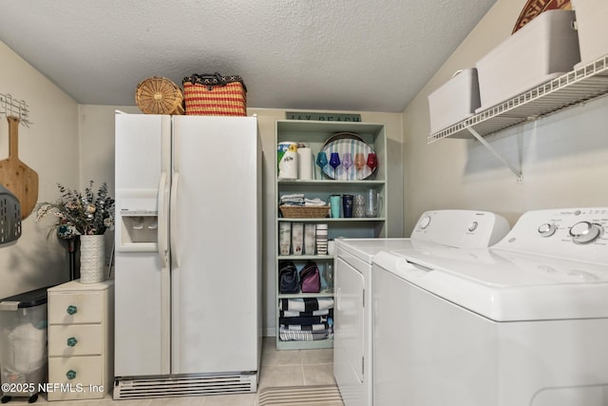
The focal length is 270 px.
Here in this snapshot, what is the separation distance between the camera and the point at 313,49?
173 cm

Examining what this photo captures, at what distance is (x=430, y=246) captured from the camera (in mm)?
1297

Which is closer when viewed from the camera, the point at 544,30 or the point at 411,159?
the point at 544,30

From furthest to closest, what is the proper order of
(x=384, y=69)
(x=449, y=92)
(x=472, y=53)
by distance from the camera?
(x=384, y=69) → (x=472, y=53) → (x=449, y=92)

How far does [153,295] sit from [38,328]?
2.36ft

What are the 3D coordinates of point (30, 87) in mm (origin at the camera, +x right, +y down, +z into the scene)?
(-1906, -809, 1878)

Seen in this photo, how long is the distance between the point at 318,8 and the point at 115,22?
1.12 metres

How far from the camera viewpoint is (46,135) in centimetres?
204

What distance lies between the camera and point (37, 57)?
1.78m

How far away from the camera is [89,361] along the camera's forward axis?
166cm

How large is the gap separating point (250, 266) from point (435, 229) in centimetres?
116

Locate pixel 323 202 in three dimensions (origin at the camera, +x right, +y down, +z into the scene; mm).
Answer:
(178, -9, 2459)

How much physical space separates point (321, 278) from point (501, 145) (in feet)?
5.88

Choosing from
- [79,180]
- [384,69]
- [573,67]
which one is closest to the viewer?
[573,67]

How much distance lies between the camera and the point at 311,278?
2.35 meters

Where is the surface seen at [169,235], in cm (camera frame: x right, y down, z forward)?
(-84, 20, 167)

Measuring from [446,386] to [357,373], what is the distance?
2.60 feet

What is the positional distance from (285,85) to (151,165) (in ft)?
3.89

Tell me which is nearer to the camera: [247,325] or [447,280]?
[447,280]

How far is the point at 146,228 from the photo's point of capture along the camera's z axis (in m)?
1.79

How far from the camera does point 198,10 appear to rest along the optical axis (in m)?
1.41

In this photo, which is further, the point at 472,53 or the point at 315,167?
the point at 315,167

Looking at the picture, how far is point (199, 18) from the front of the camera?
1.46 metres
